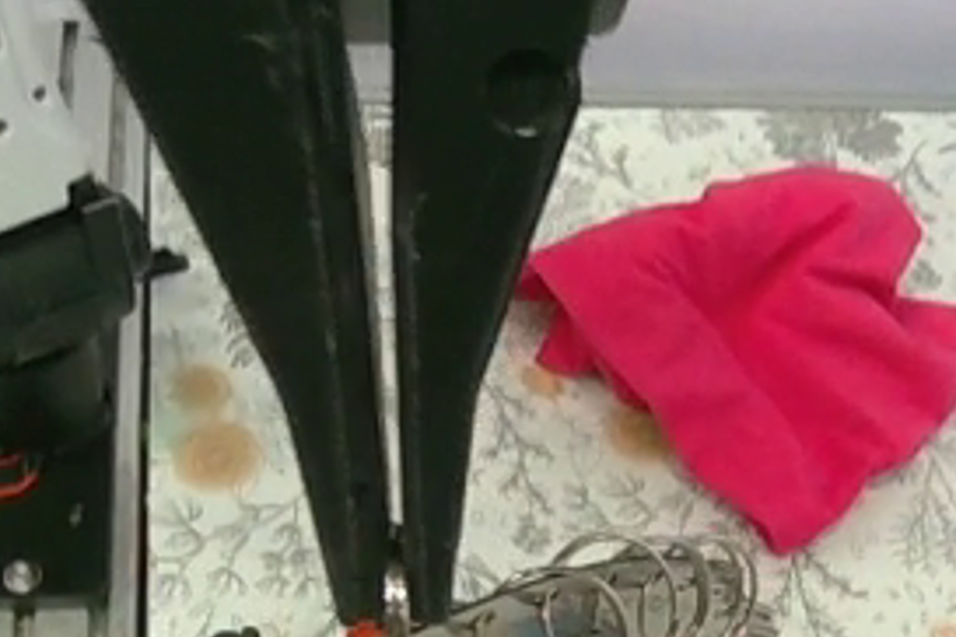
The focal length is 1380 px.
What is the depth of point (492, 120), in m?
0.13
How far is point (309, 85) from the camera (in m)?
0.13
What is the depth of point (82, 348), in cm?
56.8
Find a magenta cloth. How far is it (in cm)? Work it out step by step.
Position in the image: (747, 313)
Endpoints: (686, 205), (836, 517)
Apparent size = sqrt((836 - 686)^2 + (517 - 205)^2) = 346 px
Actual size ≈ 15.8 cm
Distance from the camera = focal length * actual size / apparent size = 1380 * 15.8 / 346 = 63.0 cm
